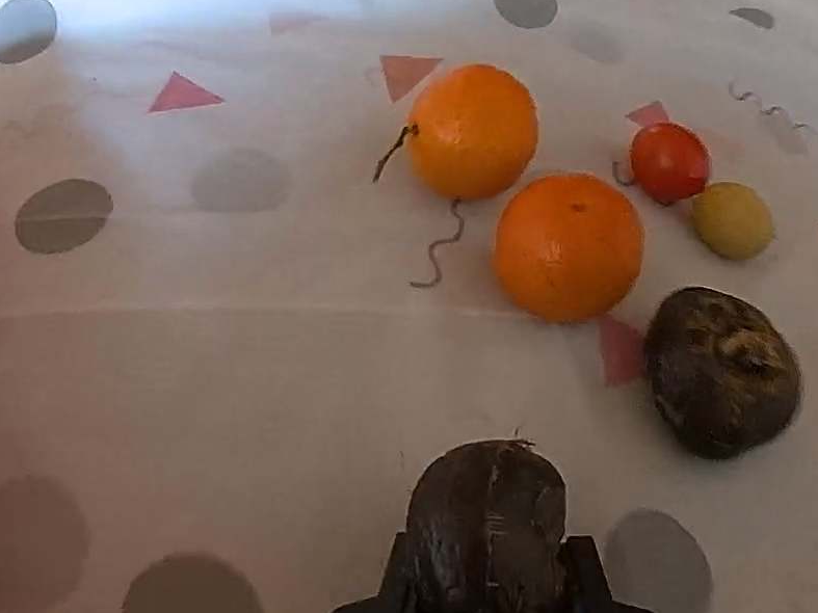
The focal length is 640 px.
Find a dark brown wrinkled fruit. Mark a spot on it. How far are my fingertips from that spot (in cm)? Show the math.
Where the fingertips would meet: pixel (489, 550), depth ≈ 13.1 cm
Dark brown wrinkled fruit: pixel (486, 512), depth ≈ 10.5 cm
Forward = object depth − fingertip depth = 10.5 − 13.1 = -2.6 cm
Right of the fingertips ≈ 0.0 cm
Down from the fingertips ≈ -1.3 cm
Straight-line distance = √(forward² + right² + down²) = √((-2.6)² + 0.0² + (-1.3)²) = 2.9 cm
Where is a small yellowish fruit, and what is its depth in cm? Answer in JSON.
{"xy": [730, 216], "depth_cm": 19.7}
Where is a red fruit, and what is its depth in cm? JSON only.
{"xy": [665, 156], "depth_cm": 20.2}
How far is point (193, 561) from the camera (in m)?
0.117
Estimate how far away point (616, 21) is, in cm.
26.8
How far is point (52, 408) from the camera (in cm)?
12.2
